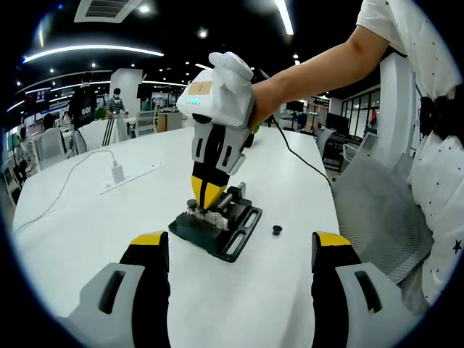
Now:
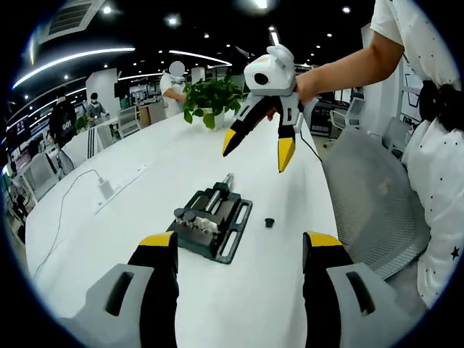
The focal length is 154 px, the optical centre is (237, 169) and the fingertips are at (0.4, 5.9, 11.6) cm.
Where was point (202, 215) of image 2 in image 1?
[214, 211]
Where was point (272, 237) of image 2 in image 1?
[279, 243]
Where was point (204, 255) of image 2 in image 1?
[208, 250]
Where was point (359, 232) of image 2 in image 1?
[363, 248]
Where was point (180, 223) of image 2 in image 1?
[190, 214]
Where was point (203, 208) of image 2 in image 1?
[215, 206]
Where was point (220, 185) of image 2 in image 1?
[234, 189]
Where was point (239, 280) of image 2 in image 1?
[241, 279]
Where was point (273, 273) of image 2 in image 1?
[276, 276]
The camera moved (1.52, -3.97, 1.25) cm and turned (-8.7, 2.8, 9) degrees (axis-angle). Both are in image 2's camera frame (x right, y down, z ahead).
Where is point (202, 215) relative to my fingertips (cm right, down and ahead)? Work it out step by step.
Match in image 1: (214, 211)
Lens distortion: too large to triangulate
Depth: about 24.6 cm
Right of the camera: about -5.9 cm
Down from the camera: about 7.8 cm
Offset = (right, down, depth) - fingertips = (-5.9, 7.8, 24.6) - (0.4, 5.9, 11.6) = (-6.3, 1.9, 13.0) cm
Between the fingers? no
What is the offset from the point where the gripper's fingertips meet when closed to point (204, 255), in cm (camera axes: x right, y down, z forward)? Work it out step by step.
Match in image 1: (208, 250)
Lens distortion: too large to triangulate
Depth: about 21.3 cm
Right of the camera: about -5.2 cm
Down from the camera: about 13.8 cm
Offset = (right, down, depth) - fingertips = (-5.2, 13.8, 21.3) - (0.4, 5.9, 11.6) = (-5.6, 7.9, 9.7) cm
Between the fingers? no
